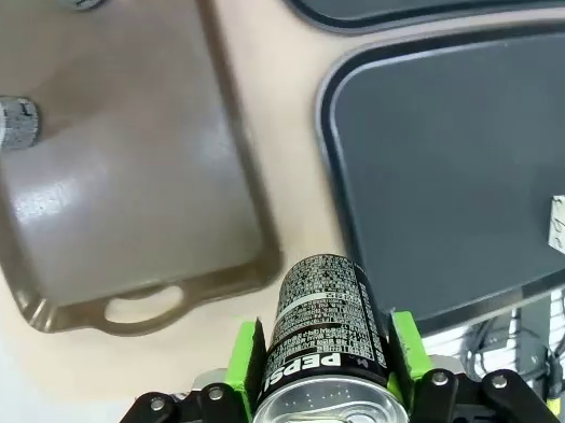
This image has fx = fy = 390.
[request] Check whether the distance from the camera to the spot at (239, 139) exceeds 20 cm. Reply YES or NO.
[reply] YES
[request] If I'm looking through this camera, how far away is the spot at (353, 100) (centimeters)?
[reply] 30.2 cm
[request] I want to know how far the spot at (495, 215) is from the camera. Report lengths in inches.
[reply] 12.7 in
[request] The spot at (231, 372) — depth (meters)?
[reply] 0.107 m
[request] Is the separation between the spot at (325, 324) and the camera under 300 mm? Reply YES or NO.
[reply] YES
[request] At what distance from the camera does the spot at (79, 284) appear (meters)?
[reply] 0.350 m
